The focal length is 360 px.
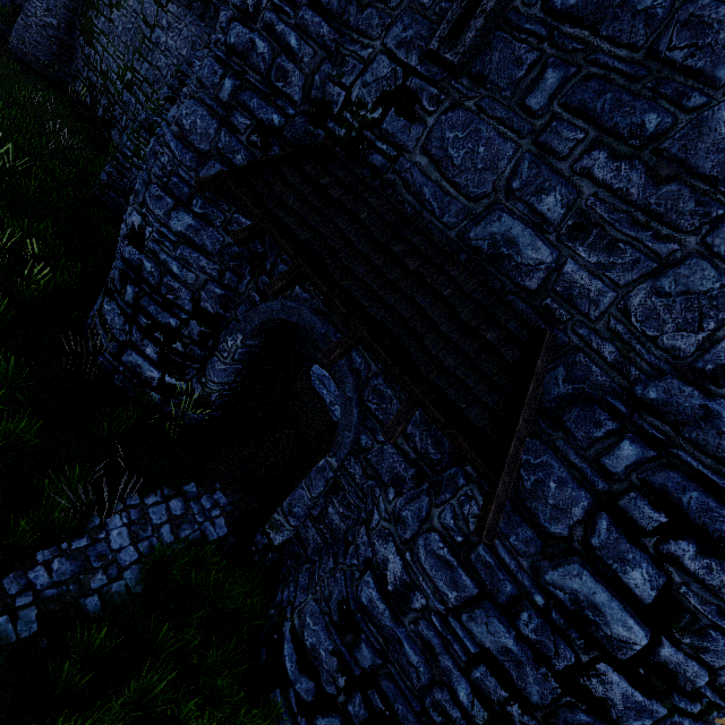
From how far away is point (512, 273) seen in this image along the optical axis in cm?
426

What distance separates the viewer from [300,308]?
6074mm

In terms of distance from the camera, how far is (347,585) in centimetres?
518

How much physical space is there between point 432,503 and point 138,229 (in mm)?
7090

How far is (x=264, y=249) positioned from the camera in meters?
6.61

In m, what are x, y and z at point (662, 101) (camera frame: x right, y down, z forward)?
(2.83, -2.47, 3.42)

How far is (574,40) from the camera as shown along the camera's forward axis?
3.78 metres

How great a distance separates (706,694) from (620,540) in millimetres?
1596

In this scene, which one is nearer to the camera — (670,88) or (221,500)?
(670,88)

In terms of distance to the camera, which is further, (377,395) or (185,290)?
(185,290)

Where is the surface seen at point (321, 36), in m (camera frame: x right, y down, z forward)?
(-0.62, -4.87, 5.42)

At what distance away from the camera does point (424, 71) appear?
471 centimetres

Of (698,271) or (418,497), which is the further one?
(418,497)

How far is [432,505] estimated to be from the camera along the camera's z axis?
4613 mm

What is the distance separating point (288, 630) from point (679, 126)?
26.2 ft

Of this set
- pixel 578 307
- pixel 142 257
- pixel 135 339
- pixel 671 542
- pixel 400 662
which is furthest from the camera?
pixel 135 339

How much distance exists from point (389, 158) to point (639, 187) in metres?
3.02

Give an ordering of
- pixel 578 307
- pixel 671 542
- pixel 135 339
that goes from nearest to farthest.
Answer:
1. pixel 671 542
2. pixel 578 307
3. pixel 135 339

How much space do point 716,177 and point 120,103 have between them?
20.7m

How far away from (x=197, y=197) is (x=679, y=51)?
660cm

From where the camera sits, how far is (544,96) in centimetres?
397

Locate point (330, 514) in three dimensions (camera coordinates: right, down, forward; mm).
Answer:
(-543, 2561, 6094)

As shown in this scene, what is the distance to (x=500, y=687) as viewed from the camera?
3811 mm
